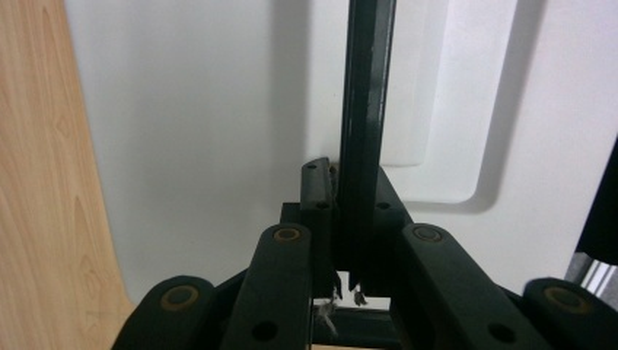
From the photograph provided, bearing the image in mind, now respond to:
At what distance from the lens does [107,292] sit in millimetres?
367

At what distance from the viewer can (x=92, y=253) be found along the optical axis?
1.149 feet

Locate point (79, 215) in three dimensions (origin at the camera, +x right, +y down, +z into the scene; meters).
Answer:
(-0.243, 0.043, 0.334)

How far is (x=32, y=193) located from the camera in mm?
321

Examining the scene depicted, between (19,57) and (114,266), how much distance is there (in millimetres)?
223

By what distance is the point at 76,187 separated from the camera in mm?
322

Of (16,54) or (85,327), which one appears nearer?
(16,54)

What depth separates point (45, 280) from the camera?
1.188 ft

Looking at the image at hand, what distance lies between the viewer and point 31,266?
1.166 ft

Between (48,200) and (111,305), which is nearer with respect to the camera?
(48,200)

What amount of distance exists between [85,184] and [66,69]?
0.113 metres

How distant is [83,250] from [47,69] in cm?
19.2

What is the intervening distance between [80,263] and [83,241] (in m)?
0.030

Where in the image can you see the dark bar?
(362, 137)

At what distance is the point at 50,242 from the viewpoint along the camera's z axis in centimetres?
34.4

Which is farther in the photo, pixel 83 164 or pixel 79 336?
pixel 79 336

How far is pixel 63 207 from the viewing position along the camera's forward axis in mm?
330

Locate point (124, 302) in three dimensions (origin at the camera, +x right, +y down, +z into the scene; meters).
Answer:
(-0.217, 0.152, 0.371)
